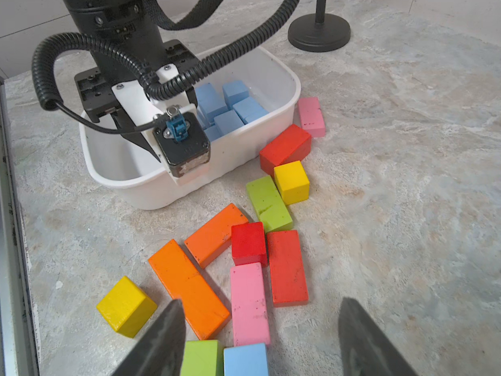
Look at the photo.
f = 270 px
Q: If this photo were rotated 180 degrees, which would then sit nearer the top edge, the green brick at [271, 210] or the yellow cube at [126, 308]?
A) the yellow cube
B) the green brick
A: A)
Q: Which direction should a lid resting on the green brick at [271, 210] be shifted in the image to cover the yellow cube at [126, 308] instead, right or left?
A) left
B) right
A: A)
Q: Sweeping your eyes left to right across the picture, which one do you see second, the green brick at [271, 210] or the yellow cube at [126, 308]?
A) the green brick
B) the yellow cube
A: A)
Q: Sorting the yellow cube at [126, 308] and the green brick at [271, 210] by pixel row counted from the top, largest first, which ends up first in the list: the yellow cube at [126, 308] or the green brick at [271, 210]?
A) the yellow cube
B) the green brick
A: A)
